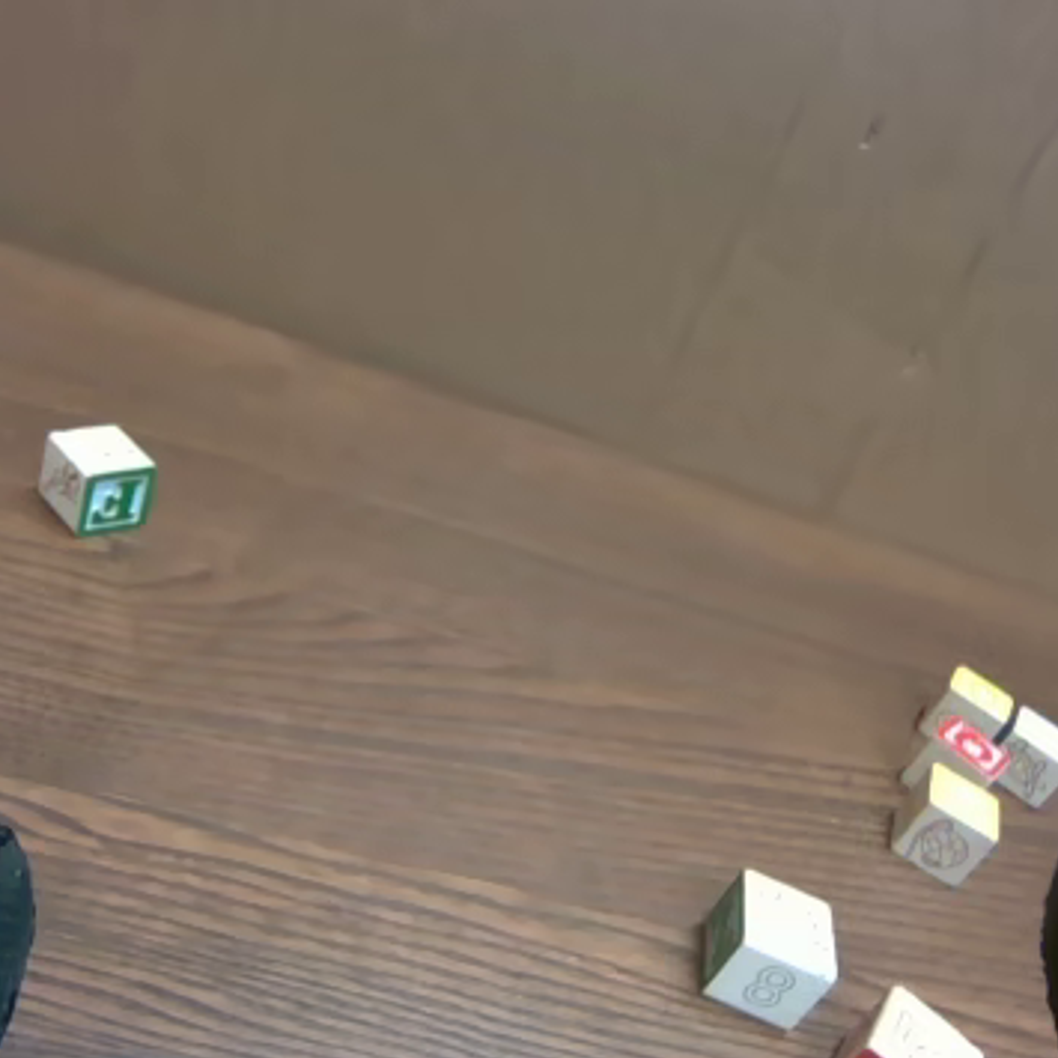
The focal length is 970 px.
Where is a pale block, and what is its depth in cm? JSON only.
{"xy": [1041, 746], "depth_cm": 45.4}
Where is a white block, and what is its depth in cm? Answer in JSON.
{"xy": [949, 815], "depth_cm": 38.0}
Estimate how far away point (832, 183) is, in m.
0.56
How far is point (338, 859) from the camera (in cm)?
29.3
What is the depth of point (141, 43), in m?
0.53
